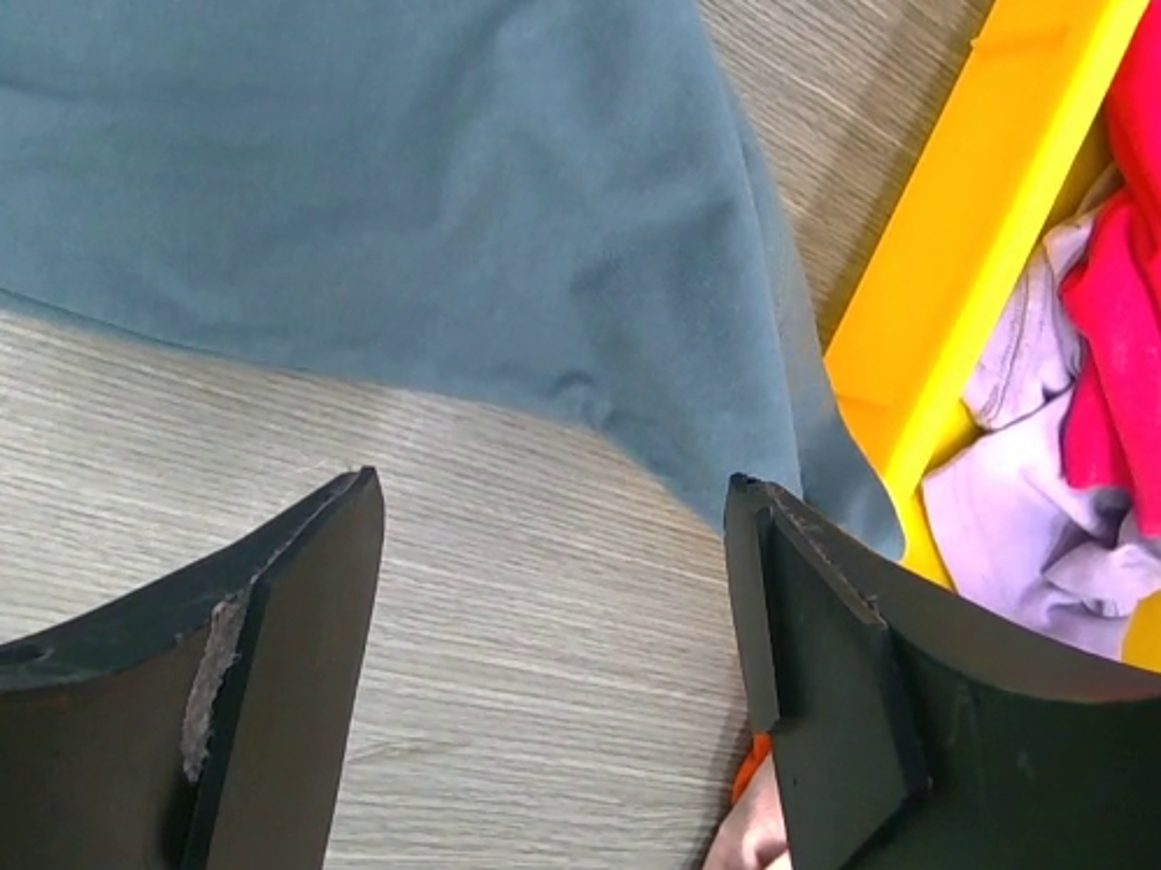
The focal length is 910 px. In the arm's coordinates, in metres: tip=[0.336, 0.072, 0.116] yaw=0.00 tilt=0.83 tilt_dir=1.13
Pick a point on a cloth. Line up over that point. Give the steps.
Cloth: pixel (375, 108)
Going straight down, the gripper lands at: (398, 409)
Gap right in the picture ≈ -0.005 m
Gap up in the picture ≈ 0.076 m
Picture right, in the arm's axes = (cos(yaw), sin(yaw)) = (cos(0.00), sin(0.00)) = (1.000, 0.000)
Picture up, in the arm's axes = (-sin(yaw), cos(yaw)) = (0.000, 1.000)
Move = gap right × picture right + gap up × picture up = -0.005 × (1.000, 0.000) + 0.076 × (0.000, 1.000) = (-0.005, 0.076) m
Goal = tip + move = (0.336, 0.072) + (-0.005, 0.076) = (0.331, 0.148) m
Length of the move = √((-0.005)² + 0.076²) = 0.076 m
Lined up before the move (within 0.02 m)? 0.076 ≥ 0.02, so no
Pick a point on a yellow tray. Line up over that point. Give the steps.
Yellow tray: pixel (1017, 147)
Going straight down, the gripper lands at: (398, 409)
Gap right in the picture ≈ 0.162 m
Gap up in the picture ≈ 0.071 m
Picture right, in the arm's axes = (cos(yaw), sin(yaw)) = (cos(0.00), sin(0.00)) = (1.000, 0.000)
Picture up, in the arm's axes = (-sin(yaw), cos(yaw)) = (0.000, 1.000)
Move = gap right × picture right + gap up × picture up = 0.162 × (1.000, 0.000) + 0.071 × (0.000, 1.000) = (0.162, 0.071) m
Goal = tip + move = (0.336, 0.072) + (0.162, 0.071) = (0.498, 0.143) m
Length of the move = √(0.162² + 0.071²) = 0.177 m
Lined up before the move (within 0.02 m)? 0.177 ≥ 0.02, so no
